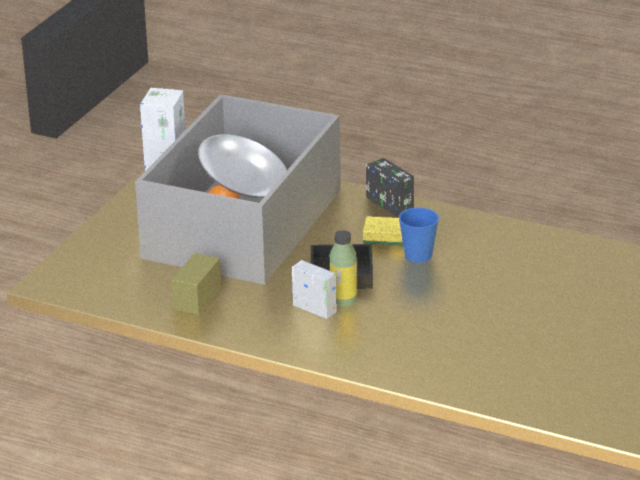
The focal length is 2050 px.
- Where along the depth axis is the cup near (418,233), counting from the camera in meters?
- roughly 3.86 m
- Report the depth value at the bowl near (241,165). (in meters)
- roughly 4.02 m
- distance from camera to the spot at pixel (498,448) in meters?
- roughly 4.55 m
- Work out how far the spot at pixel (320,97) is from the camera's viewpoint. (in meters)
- roughly 6.01 m
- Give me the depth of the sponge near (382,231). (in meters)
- roughly 3.95 m
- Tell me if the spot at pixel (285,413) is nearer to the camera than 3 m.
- nope
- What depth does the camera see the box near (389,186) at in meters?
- roughly 4.03 m
